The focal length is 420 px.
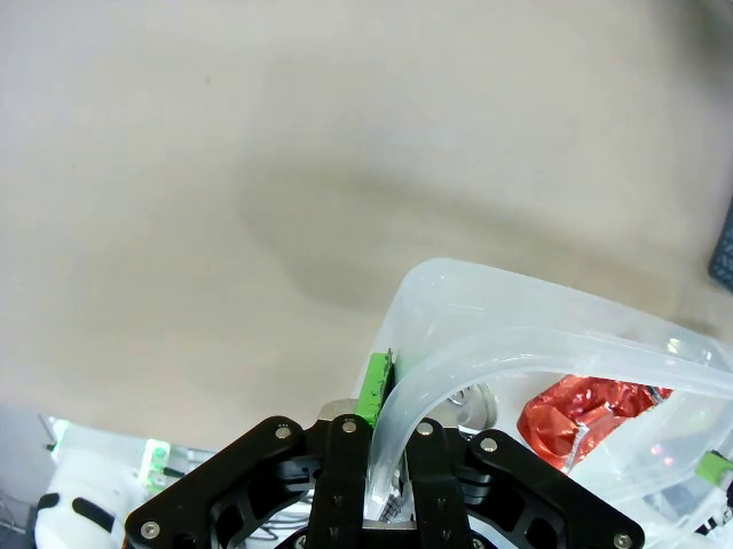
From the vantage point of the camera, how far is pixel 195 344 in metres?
0.325

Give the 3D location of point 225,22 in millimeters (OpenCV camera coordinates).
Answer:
(-93, -171, 226)

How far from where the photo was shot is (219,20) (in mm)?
225

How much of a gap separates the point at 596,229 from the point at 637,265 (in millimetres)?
79

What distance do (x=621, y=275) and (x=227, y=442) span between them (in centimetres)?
42.6

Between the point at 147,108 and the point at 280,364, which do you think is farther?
the point at 280,364

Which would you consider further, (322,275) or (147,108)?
(322,275)

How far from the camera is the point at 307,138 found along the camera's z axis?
0.884 ft

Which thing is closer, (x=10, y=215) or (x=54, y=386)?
(x=10, y=215)

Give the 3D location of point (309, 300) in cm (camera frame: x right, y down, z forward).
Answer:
(-4.4, 1.5, 32.2)

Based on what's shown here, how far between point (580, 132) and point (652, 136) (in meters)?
0.089

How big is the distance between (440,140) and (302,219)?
4.48 inches

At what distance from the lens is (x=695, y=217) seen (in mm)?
345

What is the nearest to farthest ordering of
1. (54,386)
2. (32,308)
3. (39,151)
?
(39,151) → (32,308) → (54,386)

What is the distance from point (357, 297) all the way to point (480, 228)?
11.1 centimetres

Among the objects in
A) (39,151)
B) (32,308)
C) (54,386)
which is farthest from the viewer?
(54,386)

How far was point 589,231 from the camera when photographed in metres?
0.332

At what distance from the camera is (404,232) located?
12.16 inches

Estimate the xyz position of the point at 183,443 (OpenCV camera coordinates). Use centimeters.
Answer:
(-18.6, 16.5, 37.2)

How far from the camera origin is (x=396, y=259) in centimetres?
31.7

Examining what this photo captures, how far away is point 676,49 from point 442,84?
248 mm

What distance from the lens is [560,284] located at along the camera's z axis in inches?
13.74

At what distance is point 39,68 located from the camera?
0.209 m
